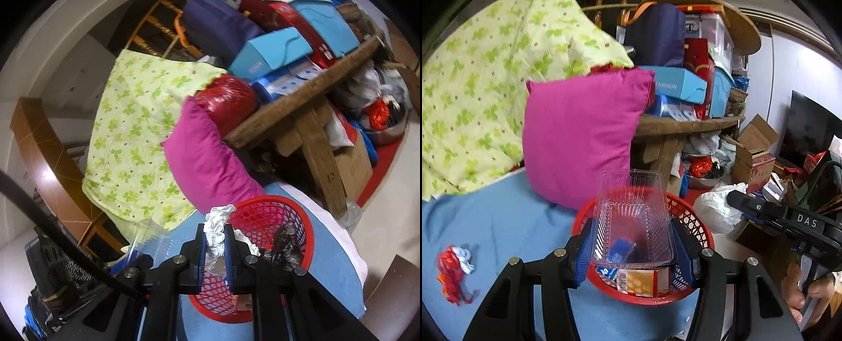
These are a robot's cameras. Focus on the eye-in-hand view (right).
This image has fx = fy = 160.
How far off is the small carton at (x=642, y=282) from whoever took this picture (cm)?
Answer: It's roughly 23.5 centimeters from the lens.
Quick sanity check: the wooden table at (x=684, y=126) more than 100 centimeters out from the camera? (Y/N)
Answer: N
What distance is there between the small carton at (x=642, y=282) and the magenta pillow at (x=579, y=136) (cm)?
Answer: approx 30.2 centimeters
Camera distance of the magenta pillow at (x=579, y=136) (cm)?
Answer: Depth: 31.2 centimeters.
